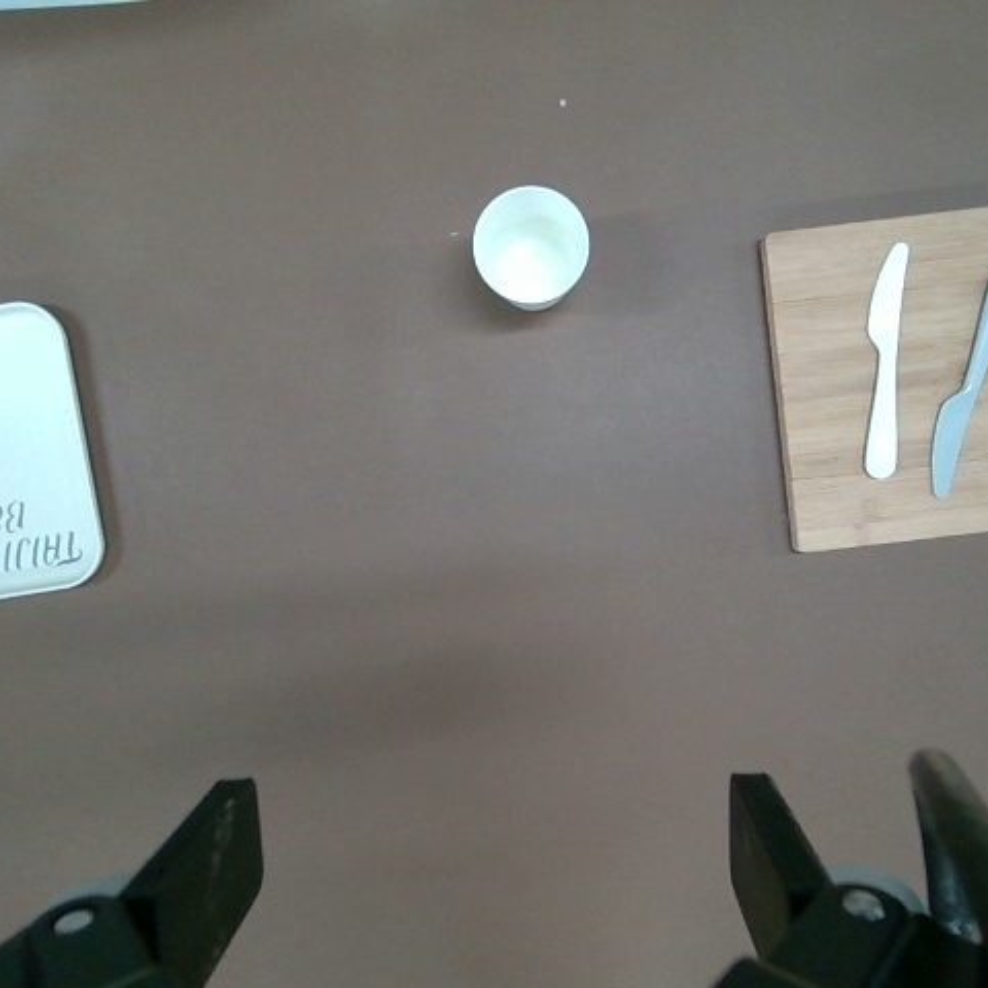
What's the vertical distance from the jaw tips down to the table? 17.6 inches
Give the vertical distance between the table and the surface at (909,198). 0.0 inches
